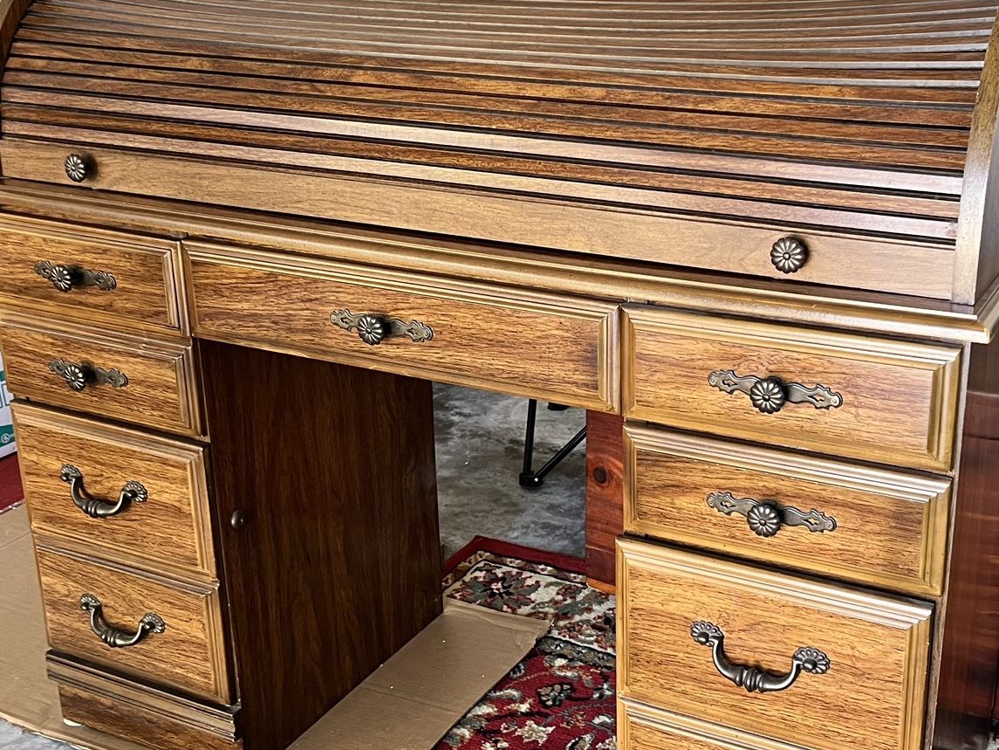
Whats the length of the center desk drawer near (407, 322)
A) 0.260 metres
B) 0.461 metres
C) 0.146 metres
B) 0.461 metres

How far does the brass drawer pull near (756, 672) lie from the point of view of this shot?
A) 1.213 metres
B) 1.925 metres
B) 1.925 metres

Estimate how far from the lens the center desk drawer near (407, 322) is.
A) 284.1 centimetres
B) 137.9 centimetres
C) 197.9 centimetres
C) 197.9 centimetres

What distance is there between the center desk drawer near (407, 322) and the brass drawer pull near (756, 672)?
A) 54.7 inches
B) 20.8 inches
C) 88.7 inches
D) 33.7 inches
B) 20.8 inches

